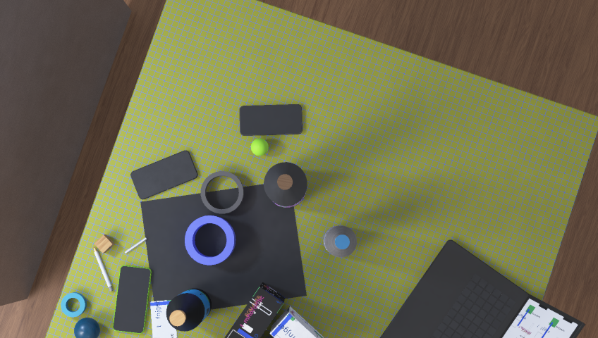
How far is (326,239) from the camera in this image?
1.94m

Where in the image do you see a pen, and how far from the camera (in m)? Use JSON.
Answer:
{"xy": [103, 270], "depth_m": 2.077}

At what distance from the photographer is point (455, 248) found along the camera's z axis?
2.08 meters

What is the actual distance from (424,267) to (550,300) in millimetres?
939

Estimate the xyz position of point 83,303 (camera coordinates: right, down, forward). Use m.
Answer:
(-0.481, 0.301, 2.061)

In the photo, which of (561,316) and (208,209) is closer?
(561,316)

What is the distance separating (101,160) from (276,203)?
3.877 feet

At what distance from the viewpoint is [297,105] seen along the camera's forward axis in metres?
2.10

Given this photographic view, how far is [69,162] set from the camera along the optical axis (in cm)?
280.2

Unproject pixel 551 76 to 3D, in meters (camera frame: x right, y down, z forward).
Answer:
(0.793, -0.292, 2.905)

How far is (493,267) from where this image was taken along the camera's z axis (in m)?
2.09

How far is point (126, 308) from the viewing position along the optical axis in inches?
81.53

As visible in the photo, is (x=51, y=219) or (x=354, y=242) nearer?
(x=354, y=242)

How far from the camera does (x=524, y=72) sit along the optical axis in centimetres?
290.6

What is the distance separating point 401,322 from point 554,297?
3.202ft

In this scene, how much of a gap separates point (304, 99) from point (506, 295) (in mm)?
633

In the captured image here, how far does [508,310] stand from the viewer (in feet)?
6.78

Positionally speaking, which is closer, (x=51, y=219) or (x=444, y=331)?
(x=444, y=331)

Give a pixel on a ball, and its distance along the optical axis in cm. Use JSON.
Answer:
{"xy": [259, 146], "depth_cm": 206.3}
